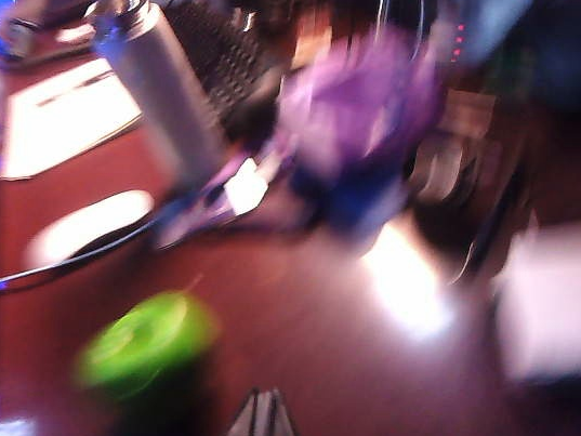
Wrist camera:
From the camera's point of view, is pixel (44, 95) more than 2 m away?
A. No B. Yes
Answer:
A. No
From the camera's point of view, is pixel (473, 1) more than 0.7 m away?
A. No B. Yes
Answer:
A. No
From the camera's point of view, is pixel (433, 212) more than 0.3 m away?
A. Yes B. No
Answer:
A. Yes
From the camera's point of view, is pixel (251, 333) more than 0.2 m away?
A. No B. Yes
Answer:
B. Yes
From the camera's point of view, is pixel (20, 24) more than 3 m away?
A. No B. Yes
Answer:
A. No
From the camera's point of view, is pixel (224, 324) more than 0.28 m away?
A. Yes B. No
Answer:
A. Yes
